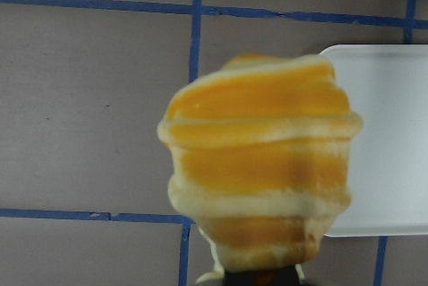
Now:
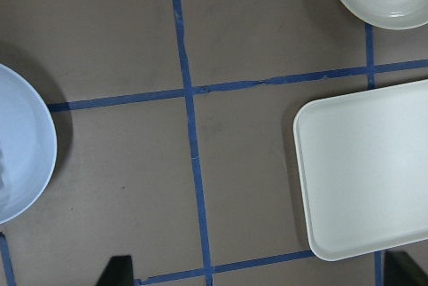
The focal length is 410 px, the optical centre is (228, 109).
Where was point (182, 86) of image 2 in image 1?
[190, 2]
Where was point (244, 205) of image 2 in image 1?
hidden
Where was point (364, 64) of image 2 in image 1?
[402, 15]
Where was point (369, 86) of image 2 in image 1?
[404, 41]
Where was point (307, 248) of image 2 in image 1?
hidden
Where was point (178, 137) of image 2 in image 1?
[177, 60]
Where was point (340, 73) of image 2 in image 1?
[374, 20]
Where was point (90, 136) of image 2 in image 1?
[81, 40]
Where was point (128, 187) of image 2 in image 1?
[112, 107]
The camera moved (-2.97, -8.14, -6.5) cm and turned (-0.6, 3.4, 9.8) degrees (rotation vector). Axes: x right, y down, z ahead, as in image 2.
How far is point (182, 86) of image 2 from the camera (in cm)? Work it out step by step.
Same point in image 1: (190, 2)
Lens distortion: small
Corrected for the turn = (190, 2) rotated by (0.6, -3.4, -9.8) degrees = (147, 7)
Disparity in y = 7 - 86 = -79 px
Pixels from centre = 7 - 109 = -102 px
Depth = (focal length * move down - pixels from centre * move ahead) / disparity = (410 * (-8.14) - (-102) * (-6.5)) / (-79) = (-3337.4 - 663) / (-79) = -4000.4 / (-79) = 50.6 cm
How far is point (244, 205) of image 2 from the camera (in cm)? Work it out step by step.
Same point in image 1: hidden, so can't triangulate
Depth by eye: about 54.1 cm
